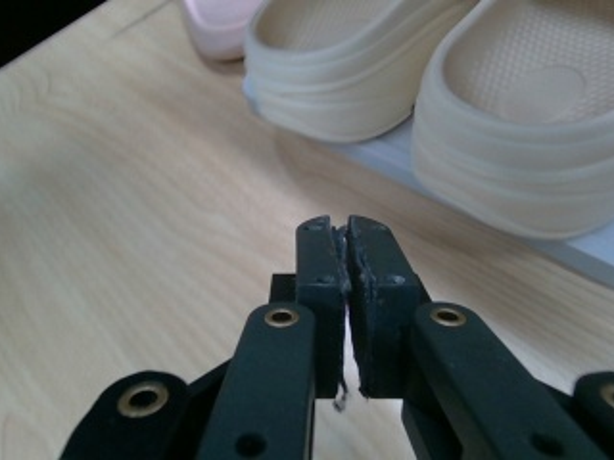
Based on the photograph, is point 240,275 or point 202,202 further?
point 202,202

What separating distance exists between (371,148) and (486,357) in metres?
0.156

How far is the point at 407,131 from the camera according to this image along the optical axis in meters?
0.208

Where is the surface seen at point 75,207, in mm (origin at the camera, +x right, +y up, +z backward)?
(-138, 13, -247)

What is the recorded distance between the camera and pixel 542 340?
15.1 centimetres

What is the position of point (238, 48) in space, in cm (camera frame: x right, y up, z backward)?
(-4.6, 12.4, -28.3)

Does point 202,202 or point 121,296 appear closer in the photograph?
point 121,296

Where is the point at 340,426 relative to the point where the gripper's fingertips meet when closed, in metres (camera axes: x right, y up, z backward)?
(0.004, -0.062, -0.037)

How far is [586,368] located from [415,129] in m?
0.104

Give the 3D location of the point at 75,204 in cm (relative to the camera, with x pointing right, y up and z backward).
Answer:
(-13.9, 1.6, -24.9)

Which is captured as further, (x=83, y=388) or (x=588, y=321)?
(x=83, y=388)

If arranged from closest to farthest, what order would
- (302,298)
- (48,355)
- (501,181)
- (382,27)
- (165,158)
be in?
(302,298) < (501,181) < (382,27) < (48,355) < (165,158)

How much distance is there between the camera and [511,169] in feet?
0.439

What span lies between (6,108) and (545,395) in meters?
0.410

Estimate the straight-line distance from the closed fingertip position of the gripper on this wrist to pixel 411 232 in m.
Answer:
0.085

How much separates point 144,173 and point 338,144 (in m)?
0.119

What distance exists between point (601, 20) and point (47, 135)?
1.102 ft

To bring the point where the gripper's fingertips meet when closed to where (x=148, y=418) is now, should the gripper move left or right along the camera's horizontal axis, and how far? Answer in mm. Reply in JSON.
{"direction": "left", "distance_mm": 29}

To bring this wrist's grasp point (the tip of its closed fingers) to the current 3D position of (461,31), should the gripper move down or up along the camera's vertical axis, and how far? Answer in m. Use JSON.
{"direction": "up", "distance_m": 0.084}

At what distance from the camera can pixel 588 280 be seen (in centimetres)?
15.9

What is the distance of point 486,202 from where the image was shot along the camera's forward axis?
0.481 ft

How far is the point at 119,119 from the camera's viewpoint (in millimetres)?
289

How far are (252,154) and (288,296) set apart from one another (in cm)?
16.2

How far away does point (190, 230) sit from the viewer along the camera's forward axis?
21.7 centimetres

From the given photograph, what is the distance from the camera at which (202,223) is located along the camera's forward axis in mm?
218

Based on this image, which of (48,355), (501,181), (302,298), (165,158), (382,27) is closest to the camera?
(302,298)

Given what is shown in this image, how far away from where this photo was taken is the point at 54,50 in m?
0.374
